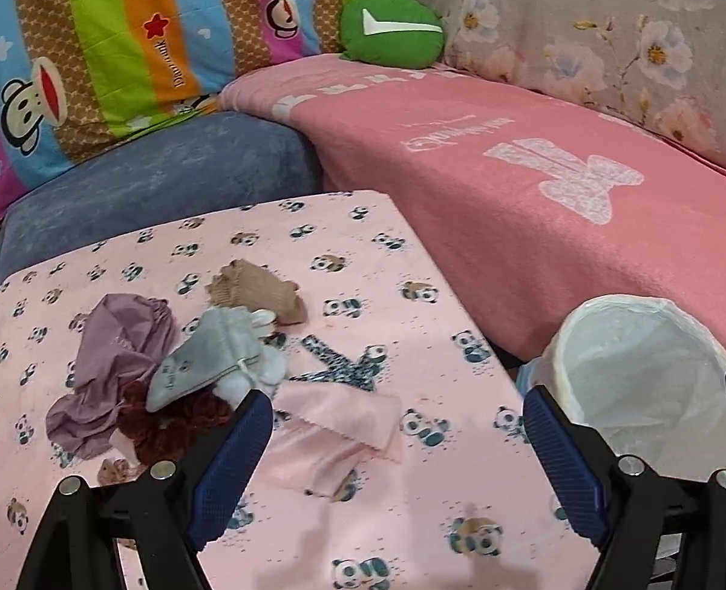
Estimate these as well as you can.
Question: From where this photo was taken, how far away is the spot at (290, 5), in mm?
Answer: around 838 millimetres

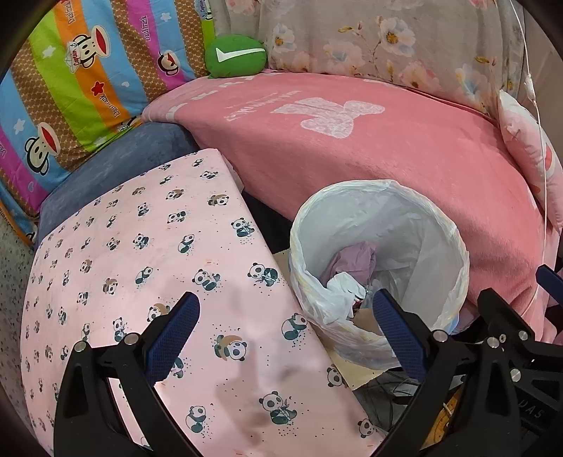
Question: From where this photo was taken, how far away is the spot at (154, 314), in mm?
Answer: around 214 millimetres

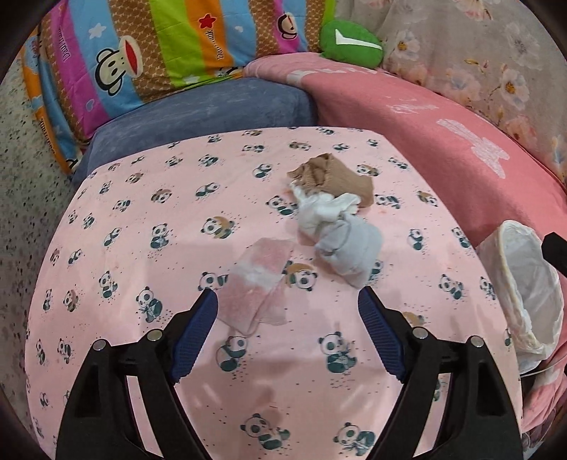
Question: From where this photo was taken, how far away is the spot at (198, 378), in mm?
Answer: around 136 millimetres

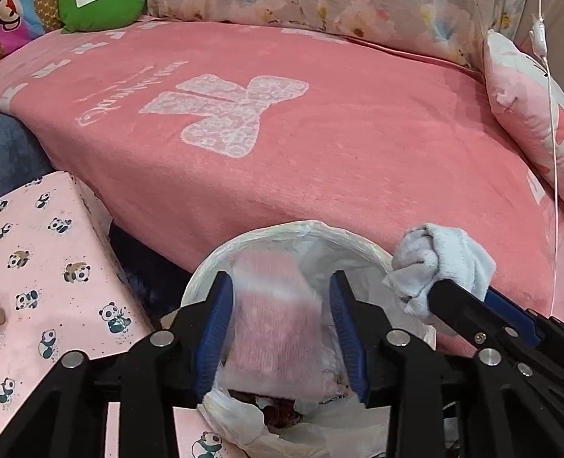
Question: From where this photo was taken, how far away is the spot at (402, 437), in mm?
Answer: around 54 millimetres

